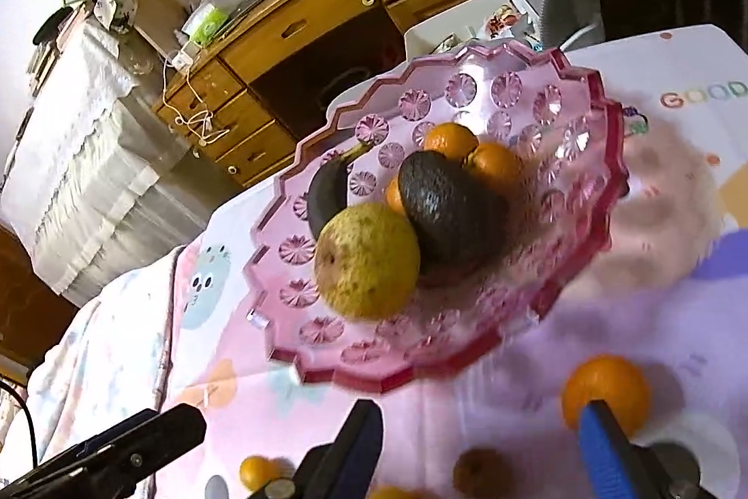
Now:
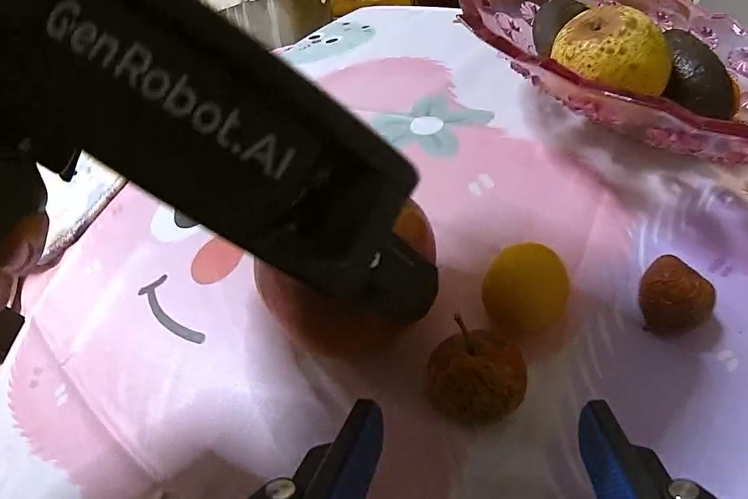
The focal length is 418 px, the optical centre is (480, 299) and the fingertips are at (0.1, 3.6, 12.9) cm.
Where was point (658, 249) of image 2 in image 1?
[475, 416]
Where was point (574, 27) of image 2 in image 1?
[320, 264]
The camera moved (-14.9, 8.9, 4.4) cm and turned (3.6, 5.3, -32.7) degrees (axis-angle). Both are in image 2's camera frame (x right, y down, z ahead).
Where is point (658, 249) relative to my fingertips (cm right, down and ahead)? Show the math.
Match in image 1: (475, 416)
Lens distortion: small
With the camera's turn undone = (475, 416) rotated by (-3.6, -5.3, 32.7) degrees = (366, 412)
Parallax in x = 366 − 658 = -292 px
Pixels from centre = 366 − 480 = -114 px
Depth = (focal length × move right − pixels from centre × move ahead) / parallax = (418 × (-14.9) − (-114) × 4.4) / (-292) = (-6228.2 − (-501.6)) / (-292) = -5726.6 / (-292) = 19.6 cm
Right of the camera ≈ 8.9 cm
Down from the camera ≈ -2.5 cm
From the fingertips = (right, down, depth) − fingertips = (8.9, -2.5, 19.6) − (0.1, 3.6, 12.9) = (8.8, -6.1, 6.7) cm
Between the fingers? no
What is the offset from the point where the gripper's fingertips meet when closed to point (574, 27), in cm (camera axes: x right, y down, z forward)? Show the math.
Match in image 1: (320, 264)
Lens distortion: too large to triangulate
Depth by eye ≈ 18.9 cm
Right of the camera ≈ 5.1 cm
Down from the camera ≈ -14.8 cm
From the fingertips = (right, down, depth) − fingertips = (5.1, -14.8, 18.9) − (0.1, 3.6, 12.9) = (5.0, -18.4, 6.0) cm
Between the fingers? no
